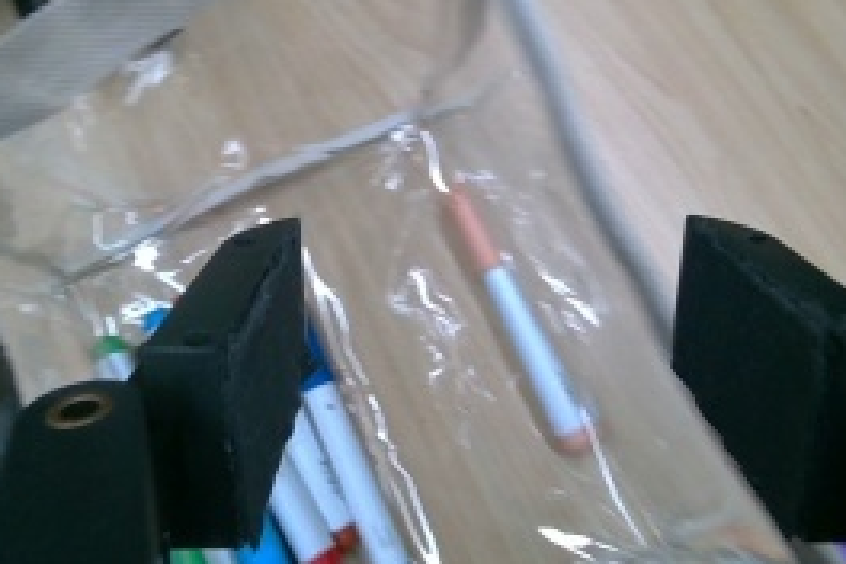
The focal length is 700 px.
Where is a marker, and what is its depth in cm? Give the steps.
Pixel: (549, 376)
Edge pixels: (457, 184), (582, 454)
Size in the image = √((582 - 457)² + (454 - 184)²) = 298 px
Real size ≈ 14.1 cm
Distance from the camera = focal length × real size / size in the image = 700 × 14.1 / 298 = 33.1 cm
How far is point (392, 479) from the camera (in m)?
0.305
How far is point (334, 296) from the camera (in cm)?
33.0
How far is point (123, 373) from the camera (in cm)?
29.5
